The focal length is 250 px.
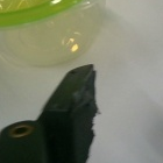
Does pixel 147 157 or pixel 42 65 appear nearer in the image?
pixel 147 157

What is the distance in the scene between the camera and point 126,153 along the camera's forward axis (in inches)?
5.47

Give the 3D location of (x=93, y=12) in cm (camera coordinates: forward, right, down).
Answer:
(18.8, 0.9, -5.1)

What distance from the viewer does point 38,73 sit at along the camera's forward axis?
175mm

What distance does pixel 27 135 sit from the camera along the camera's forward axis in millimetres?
71

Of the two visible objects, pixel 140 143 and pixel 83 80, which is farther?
pixel 140 143

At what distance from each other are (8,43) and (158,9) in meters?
0.110

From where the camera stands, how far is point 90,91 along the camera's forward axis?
9.1cm

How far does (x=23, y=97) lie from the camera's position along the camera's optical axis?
169mm

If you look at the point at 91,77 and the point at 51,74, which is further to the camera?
the point at 51,74

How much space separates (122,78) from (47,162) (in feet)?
0.342

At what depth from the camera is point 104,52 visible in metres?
0.171

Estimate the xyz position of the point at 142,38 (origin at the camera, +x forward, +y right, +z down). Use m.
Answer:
(0.169, 0.042, -0.029)

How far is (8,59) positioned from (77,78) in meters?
0.105

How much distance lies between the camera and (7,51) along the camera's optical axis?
189mm

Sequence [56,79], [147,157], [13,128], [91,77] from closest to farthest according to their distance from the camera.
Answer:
[13,128] → [91,77] → [147,157] → [56,79]

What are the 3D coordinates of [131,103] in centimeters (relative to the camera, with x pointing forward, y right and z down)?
(15.1, 3.0, 1.3)

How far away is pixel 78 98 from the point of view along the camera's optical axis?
79mm

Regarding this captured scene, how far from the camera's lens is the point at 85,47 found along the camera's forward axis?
17.6 cm

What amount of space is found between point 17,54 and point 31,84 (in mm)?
27

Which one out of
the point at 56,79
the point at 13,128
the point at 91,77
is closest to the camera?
the point at 13,128

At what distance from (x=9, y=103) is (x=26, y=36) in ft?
0.163
